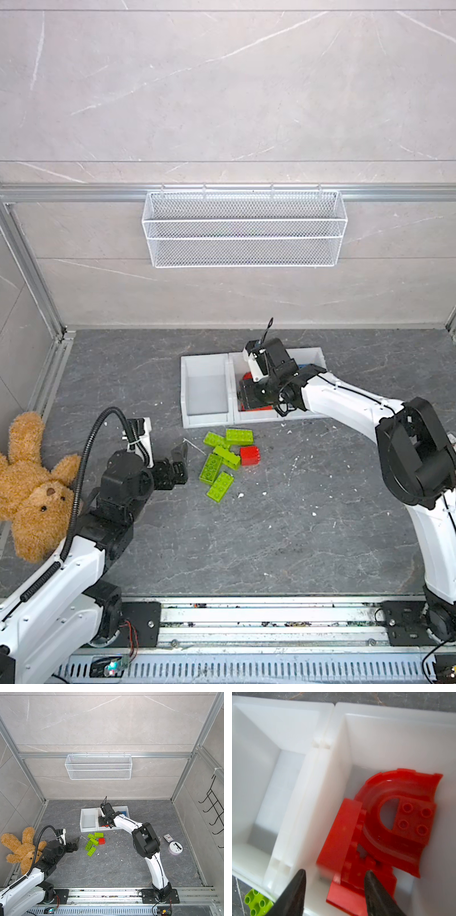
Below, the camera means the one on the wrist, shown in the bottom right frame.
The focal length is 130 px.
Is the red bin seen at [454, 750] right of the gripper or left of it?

right

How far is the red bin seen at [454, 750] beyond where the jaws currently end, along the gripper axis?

~4 cm

